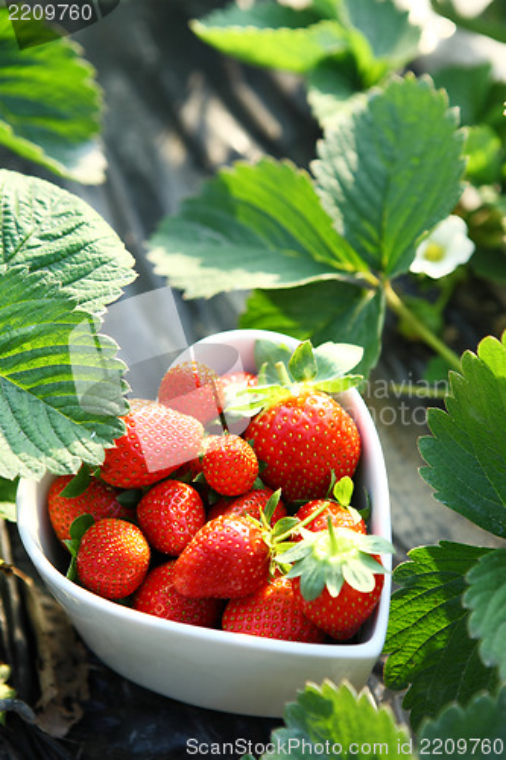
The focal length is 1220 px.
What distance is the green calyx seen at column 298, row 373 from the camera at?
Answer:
From the lens, the green calyx seen at column 298, row 373 is about 37.6 cm away.
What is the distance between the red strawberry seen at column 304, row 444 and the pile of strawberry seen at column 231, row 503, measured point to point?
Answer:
The distance from the red strawberry seen at column 304, row 444 to the pile of strawberry seen at column 231, row 503 is 2.8 cm.
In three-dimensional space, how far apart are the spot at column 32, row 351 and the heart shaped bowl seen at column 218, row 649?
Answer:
As the crow flies, the spot at column 32, row 351 to the heart shaped bowl seen at column 218, row 649 is 10.4 cm.
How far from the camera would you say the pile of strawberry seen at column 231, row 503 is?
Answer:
The pile of strawberry seen at column 231, row 503 sits 36.9 cm from the camera.
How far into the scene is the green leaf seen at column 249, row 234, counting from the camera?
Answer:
From where the picture was taken, the green leaf seen at column 249, row 234 is about 48.9 cm away.
